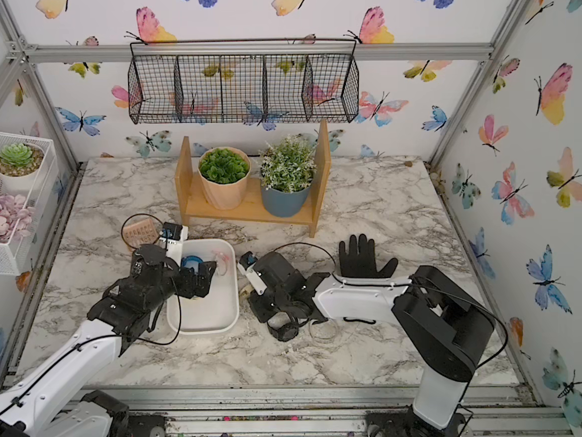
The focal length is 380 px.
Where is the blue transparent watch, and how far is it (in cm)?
(188, 261), 99.2 cm
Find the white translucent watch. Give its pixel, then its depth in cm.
(322, 332), 89.0 cm
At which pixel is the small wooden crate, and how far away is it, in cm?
(144, 232), 105.8 cm
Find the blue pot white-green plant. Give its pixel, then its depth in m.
(288, 163), 0.895 m
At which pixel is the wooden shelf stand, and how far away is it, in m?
(192, 207), 1.024 m
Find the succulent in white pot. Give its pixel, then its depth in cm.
(17, 164), 72.2 cm
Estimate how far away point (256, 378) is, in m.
0.826
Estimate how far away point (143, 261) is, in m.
0.621
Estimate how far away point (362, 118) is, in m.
1.156
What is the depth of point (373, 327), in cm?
89.3
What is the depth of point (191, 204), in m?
1.026
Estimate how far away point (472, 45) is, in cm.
95.4
